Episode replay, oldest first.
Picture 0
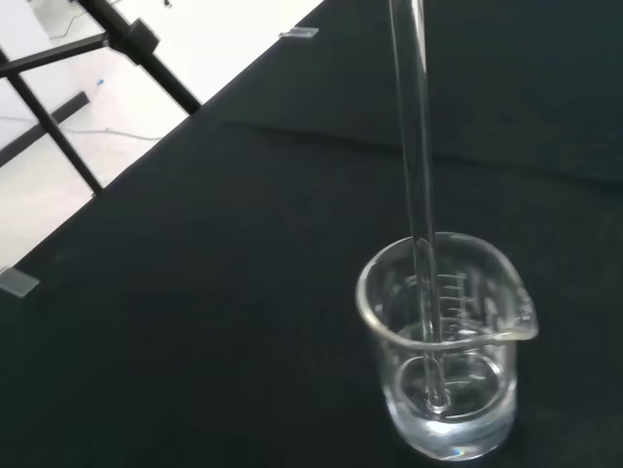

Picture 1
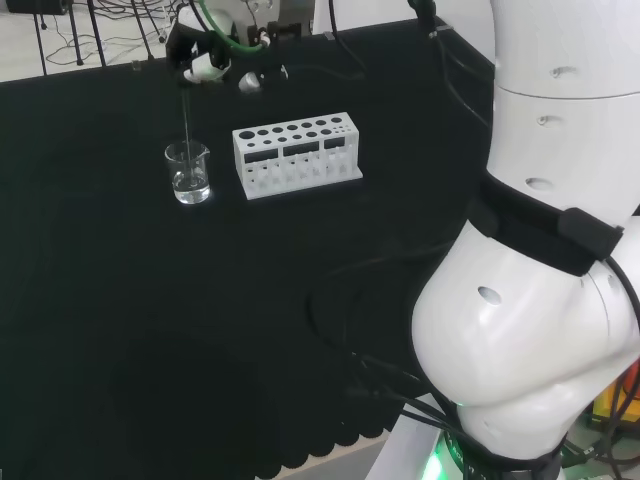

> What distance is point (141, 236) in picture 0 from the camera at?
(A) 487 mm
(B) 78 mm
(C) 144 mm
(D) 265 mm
A
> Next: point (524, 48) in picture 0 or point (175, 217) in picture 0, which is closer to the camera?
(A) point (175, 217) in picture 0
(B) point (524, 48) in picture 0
A
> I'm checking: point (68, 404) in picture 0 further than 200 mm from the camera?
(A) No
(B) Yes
B
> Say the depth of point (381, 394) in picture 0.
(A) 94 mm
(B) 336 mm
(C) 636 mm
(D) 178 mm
B
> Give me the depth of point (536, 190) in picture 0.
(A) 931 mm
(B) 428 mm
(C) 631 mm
B
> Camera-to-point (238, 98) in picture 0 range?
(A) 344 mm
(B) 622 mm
B
